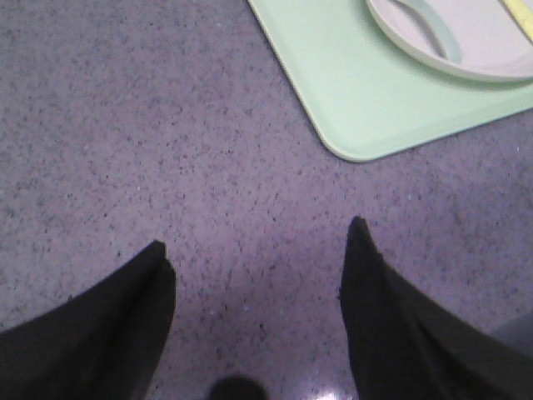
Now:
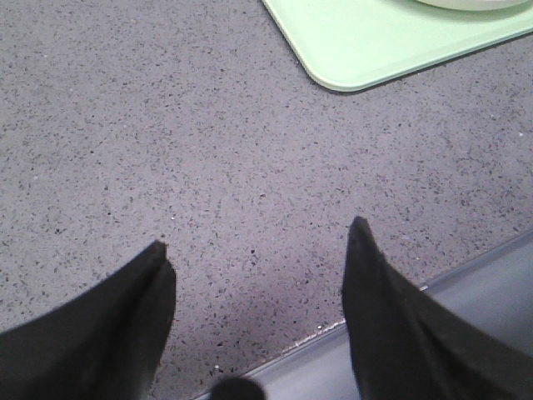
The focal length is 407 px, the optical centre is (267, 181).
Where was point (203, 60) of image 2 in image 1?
[220, 120]
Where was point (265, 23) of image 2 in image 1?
[280, 83]
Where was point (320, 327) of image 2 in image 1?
out of view
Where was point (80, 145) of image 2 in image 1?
[97, 207]
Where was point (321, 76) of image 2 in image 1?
[334, 144]
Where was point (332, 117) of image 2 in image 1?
[344, 186]
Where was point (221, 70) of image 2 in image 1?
[237, 132]
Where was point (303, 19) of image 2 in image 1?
[318, 80]
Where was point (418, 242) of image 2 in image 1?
hidden
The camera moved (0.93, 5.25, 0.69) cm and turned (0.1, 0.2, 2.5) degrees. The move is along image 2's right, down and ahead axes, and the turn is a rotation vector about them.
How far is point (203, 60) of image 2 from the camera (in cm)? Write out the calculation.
Same point in image 1: (220, 120)
Lens distortion: small
Corrected for the turn = (220, 120) rotated by (-0.1, -0.2, -2.5) degrees = (216, 123)
Shift in y = 123 − 60 = 63 px
Pixels from centre = 123 − 181 = -58 px
Depth = (focal length × move down − pixels from centre × move ahead) ÷ shift = (407 × 5.25 − (-58) × 0.69) ÷ 63 = (2136.75 − (-40.02)) ÷ 63 = 2176.77 ÷ 63 = 34.6 cm
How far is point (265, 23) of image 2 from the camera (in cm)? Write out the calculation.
Same point in image 1: (280, 83)
Lens distortion: small
Corrected for the turn = (280, 83) rotated by (-0.1, -0.2, -2.5) degrees = (274, 83)
Shift in y = 83 − 23 = 60 px
Pixels from centre = 83 − 181 = -98 px
Depth = (focal length × move down − pixels from centre × move ahead) ÷ shift = (407 × 5.25 − (-98) × 0.69) ÷ 60 = (2136.75 − (-67.62)) ÷ 60 = 2204.37 ÷ 60 = 36.7 cm
